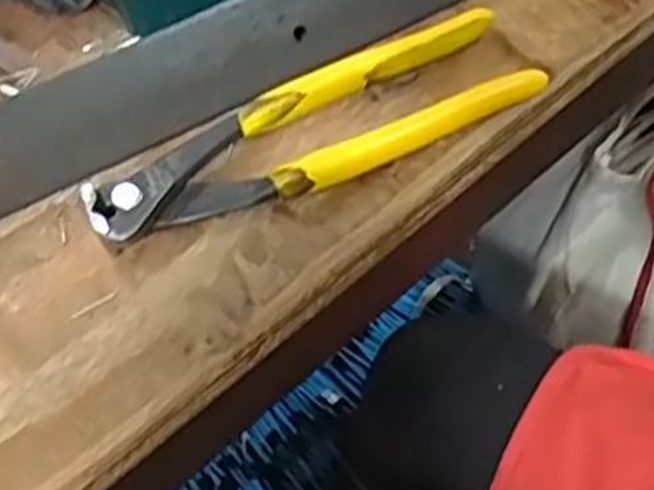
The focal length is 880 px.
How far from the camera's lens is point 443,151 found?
0.314m

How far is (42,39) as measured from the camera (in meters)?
0.366

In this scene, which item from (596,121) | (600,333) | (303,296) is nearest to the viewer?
(303,296)

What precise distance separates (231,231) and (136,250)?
1.33 inches

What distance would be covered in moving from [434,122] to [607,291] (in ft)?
1.462

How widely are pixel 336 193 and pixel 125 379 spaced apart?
96mm

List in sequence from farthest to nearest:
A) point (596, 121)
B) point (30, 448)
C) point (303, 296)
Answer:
point (596, 121) > point (303, 296) > point (30, 448)

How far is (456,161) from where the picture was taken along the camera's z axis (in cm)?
31.5

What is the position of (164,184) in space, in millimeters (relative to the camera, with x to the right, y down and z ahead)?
(-56, -21, 303)

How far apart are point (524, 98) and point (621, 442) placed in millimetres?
158

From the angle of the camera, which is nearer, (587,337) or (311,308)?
(311,308)

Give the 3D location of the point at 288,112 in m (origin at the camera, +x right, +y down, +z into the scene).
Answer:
(-0.014, -0.048, 0.320)

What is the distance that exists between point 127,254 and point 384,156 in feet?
0.315

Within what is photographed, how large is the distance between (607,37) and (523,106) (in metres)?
0.052

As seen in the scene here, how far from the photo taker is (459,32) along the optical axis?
1.093 feet

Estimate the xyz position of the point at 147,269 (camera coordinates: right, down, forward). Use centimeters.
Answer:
(-6.1, 0.8, 29.8)

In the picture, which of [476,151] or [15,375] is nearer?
[15,375]

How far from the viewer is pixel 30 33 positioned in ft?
1.206

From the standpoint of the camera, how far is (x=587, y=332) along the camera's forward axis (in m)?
0.746

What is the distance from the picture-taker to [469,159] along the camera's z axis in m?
0.316

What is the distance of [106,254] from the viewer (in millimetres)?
303

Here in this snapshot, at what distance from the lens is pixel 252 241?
0.299 m

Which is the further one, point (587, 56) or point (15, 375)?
point (587, 56)
